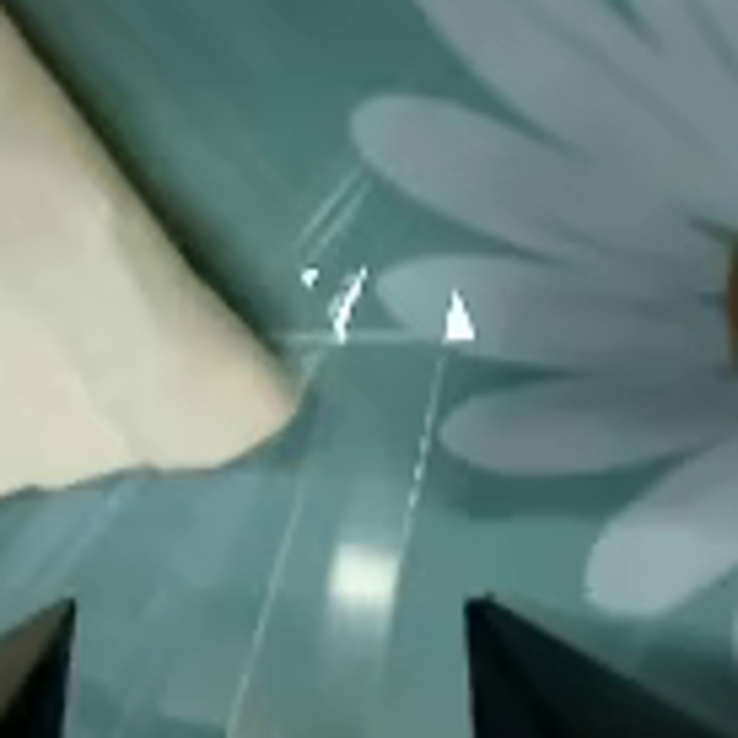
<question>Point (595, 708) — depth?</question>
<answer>about 15.3cm</answer>
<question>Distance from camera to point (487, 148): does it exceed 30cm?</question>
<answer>no</answer>
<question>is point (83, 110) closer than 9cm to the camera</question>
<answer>no</answer>
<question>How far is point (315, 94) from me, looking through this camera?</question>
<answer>about 13.4cm</answer>
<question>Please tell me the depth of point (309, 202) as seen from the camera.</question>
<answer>about 14.4cm</answer>
